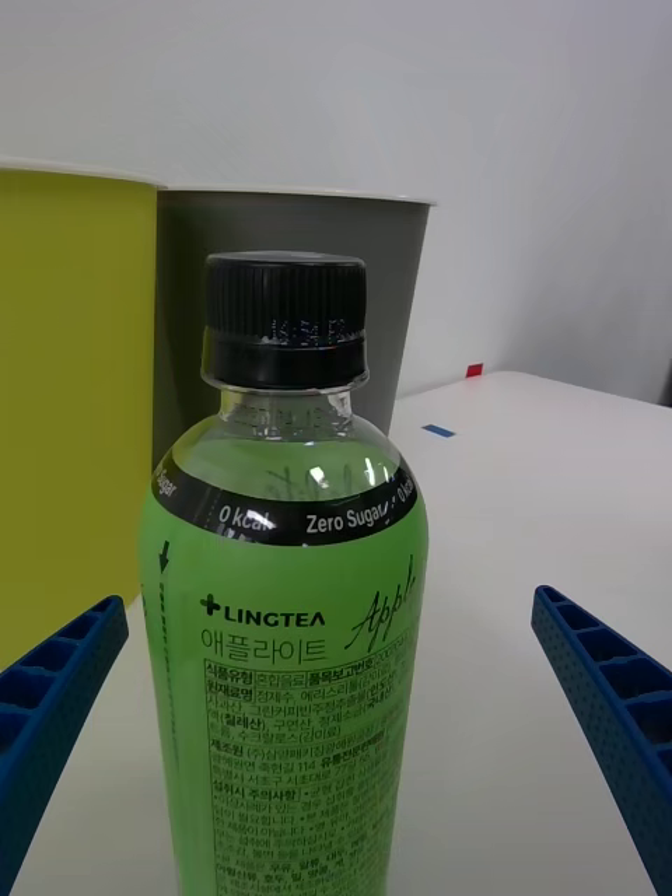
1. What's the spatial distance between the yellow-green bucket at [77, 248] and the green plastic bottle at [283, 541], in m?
0.184 m
